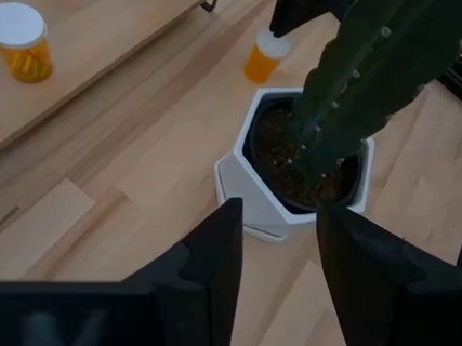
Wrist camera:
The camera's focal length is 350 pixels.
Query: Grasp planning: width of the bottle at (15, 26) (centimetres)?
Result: Looks like 4.9 centimetres.
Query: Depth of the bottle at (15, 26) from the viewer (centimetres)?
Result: Approximately 29.8 centimetres.
